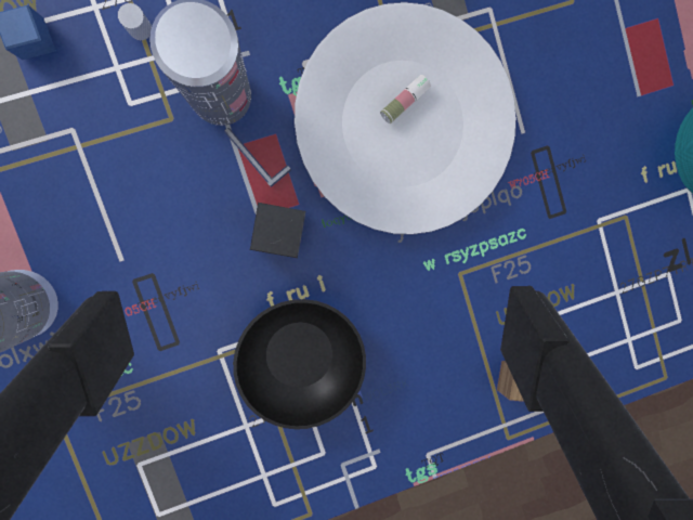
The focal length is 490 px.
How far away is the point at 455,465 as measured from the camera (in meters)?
0.488

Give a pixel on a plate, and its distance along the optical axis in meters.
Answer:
[426, 140], 0.454 meters

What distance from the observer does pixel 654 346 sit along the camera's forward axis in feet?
1.658

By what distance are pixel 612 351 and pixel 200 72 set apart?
46.3 centimetres

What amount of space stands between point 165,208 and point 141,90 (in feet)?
0.338

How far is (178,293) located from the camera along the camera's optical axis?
0.440 metres

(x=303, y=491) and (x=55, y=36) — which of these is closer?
(x=55, y=36)

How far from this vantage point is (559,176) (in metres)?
0.477

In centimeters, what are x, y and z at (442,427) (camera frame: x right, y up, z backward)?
(9.5, -16.5, -48.3)

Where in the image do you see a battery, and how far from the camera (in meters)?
[405,99], 0.434 meters

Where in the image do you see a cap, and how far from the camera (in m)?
(134,21), 0.393 m

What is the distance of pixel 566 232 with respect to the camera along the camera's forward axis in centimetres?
48.3

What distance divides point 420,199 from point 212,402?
269mm

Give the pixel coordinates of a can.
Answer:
(203, 60)

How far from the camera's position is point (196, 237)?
0.438m

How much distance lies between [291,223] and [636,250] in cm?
35.1

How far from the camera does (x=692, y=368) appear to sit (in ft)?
1.684

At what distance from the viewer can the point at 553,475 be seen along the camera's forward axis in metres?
1.192

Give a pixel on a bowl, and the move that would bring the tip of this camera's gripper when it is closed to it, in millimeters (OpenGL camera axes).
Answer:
[299,364], offset (-35, -80, -316)

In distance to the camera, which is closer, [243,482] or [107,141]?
[107,141]

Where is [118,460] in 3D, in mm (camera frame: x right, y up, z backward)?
(-208, -183, -445)

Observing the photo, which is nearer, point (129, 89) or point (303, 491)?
point (129, 89)

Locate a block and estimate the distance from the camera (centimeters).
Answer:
[277,230], 40.7 centimeters
